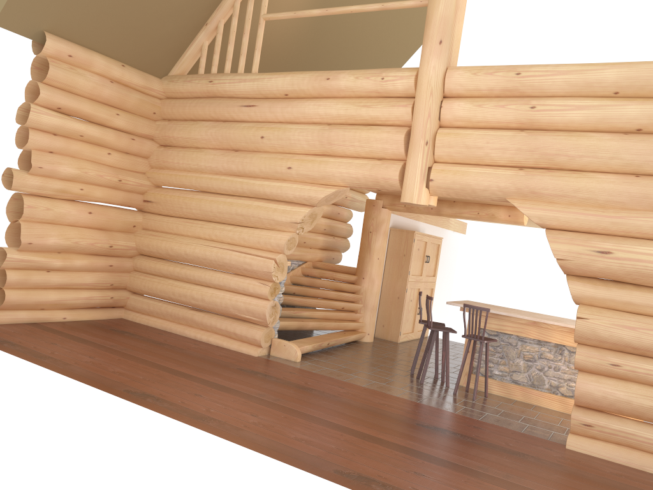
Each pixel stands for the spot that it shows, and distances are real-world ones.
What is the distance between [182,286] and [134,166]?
2.34m

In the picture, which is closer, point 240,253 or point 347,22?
point 240,253

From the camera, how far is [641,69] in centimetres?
640

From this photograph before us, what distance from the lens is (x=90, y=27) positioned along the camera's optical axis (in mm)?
8731

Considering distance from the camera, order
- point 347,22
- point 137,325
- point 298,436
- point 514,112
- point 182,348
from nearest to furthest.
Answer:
point 298,436, point 514,112, point 182,348, point 137,325, point 347,22

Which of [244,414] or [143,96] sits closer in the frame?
[244,414]

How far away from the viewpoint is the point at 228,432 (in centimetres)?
536

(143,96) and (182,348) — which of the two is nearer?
(182,348)

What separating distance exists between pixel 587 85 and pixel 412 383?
4.70 metres

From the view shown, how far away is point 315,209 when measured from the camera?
8.71 metres

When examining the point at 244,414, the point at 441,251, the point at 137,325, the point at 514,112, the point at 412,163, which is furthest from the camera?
the point at 441,251

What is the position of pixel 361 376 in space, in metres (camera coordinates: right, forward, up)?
(0.53, 8.48, -1.96)

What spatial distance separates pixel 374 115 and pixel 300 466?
16.6ft

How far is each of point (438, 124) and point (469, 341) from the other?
3143 mm

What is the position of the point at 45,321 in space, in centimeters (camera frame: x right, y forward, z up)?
(-445, 895, -122)

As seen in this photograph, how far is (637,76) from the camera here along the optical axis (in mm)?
6416

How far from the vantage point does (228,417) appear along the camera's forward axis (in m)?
5.77

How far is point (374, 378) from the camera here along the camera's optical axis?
8.43 meters

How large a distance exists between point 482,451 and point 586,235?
2.75 meters

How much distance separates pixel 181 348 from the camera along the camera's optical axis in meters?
8.57

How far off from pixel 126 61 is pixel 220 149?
2163mm

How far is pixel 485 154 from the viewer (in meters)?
7.23

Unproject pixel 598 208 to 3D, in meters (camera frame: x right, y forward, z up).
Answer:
(3.16, 6.57, 0.42)
